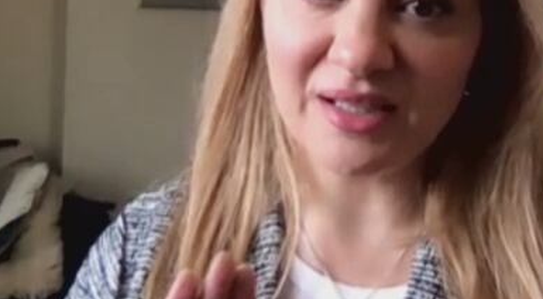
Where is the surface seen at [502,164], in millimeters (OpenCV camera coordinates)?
(200, 13, 1041)

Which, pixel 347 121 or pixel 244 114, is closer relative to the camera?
pixel 347 121

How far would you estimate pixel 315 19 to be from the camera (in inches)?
37.5

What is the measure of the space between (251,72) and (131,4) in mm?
2773

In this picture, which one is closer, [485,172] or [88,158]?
[485,172]

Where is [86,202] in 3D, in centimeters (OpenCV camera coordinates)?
(-53, 15, 345)

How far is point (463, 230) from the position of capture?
103 centimetres

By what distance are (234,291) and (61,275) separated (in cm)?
250

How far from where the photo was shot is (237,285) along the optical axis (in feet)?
2.33

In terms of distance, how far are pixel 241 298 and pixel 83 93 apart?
3.15m

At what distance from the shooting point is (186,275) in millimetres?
705

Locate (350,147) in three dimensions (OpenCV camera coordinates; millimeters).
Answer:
(63, -2, 957)

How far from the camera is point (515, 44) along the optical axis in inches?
40.5

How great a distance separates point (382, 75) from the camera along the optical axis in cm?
93

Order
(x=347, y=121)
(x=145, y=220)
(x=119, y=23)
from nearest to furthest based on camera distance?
1. (x=347, y=121)
2. (x=145, y=220)
3. (x=119, y=23)

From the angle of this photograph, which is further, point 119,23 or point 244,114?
point 119,23

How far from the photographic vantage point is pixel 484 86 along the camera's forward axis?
106 cm

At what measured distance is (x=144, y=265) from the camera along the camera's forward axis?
1083 millimetres

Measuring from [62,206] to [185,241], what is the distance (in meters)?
2.36

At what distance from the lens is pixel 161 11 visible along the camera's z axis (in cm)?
389

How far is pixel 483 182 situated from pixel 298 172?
17 cm

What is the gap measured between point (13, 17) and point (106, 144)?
1.69ft

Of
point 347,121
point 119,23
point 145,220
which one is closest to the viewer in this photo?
point 347,121
